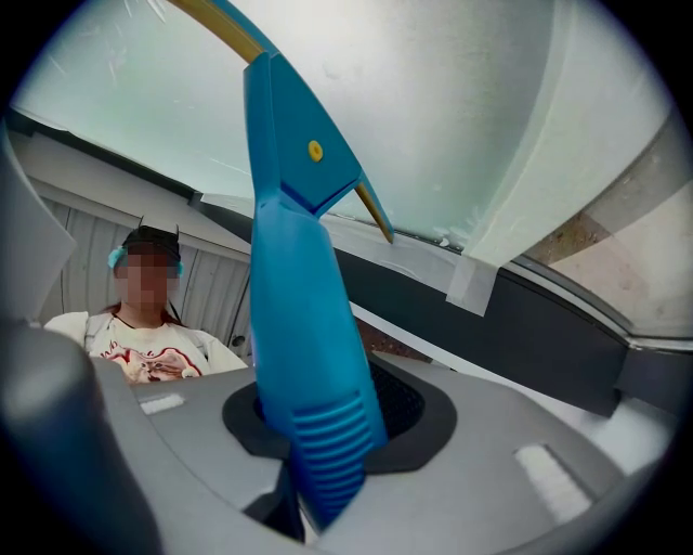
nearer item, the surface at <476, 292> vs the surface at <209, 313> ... surface at <476, 292>
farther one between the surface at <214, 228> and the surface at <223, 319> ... surface at <223, 319>
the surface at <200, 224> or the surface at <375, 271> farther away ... surface at <200, 224>
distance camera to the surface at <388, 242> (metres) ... 0.20
